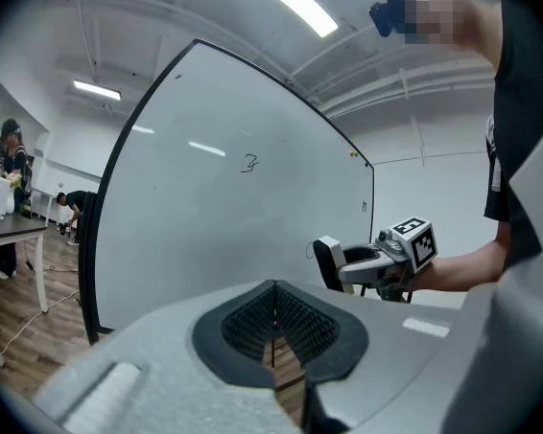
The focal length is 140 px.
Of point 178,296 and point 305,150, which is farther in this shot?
point 305,150

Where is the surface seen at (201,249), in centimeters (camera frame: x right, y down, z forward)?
(-16.2, 7.7, 31.7)

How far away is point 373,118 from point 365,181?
160.4cm

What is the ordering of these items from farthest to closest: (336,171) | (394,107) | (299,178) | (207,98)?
(394,107), (336,171), (299,178), (207,98)

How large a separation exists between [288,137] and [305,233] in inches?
13.43

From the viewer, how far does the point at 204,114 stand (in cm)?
31.3

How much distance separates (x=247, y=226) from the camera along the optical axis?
0.381 meters

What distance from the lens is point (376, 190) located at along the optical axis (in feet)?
4.654

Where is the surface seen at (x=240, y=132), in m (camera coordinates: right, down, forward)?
(-0.089, -0.238, 0.368)

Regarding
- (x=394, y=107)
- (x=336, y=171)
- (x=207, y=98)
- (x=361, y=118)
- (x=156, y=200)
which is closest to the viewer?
(x=156, y=200)

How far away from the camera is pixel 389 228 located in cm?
24.3

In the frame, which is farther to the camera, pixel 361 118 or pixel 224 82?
pixel 361 118

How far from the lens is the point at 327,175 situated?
570 millimetres

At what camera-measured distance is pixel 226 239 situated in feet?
1.149

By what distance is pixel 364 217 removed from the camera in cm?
76.3

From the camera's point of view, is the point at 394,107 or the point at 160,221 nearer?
the point at 160,221

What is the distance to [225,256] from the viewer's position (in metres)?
0.347

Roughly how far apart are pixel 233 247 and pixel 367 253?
0.306 meters

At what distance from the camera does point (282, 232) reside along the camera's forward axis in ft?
1.447

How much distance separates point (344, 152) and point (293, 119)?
1.176 ft

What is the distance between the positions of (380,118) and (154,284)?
8.468ft

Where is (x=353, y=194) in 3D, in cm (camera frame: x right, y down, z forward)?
(43.0, -11.4, 69.1)

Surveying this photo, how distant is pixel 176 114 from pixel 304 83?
8.268ft
